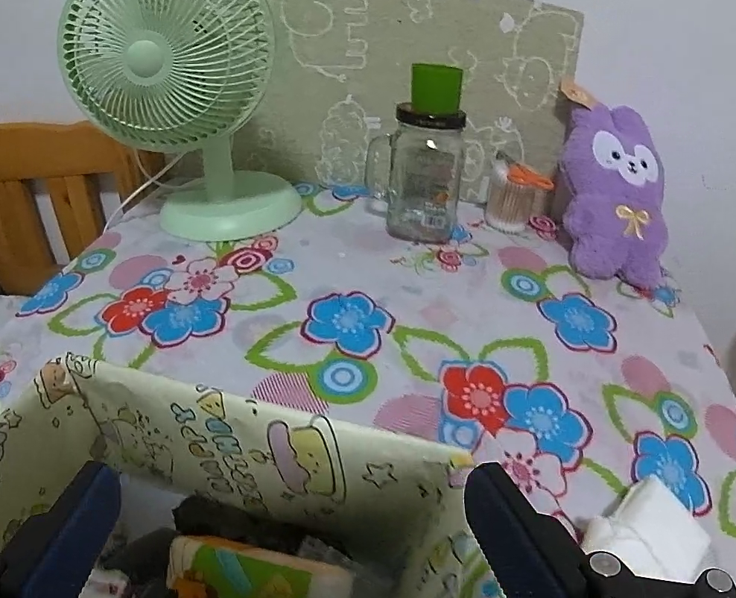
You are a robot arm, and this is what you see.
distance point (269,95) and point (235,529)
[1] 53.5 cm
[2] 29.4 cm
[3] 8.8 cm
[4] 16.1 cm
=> 1
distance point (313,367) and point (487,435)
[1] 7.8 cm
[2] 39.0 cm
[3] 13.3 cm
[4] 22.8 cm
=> 3
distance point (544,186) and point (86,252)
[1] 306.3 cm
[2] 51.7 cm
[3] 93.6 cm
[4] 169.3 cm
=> 2
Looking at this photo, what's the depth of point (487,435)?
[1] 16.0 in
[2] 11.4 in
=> 2
